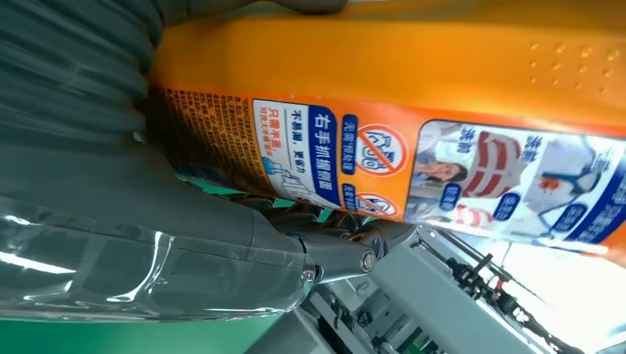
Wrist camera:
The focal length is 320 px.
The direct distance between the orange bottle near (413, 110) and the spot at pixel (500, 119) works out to 2.1 cm.
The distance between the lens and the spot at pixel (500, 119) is 7.9 cm.
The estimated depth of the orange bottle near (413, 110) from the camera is 8.3 cm.
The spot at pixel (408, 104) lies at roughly 8.3 cm from the camera.
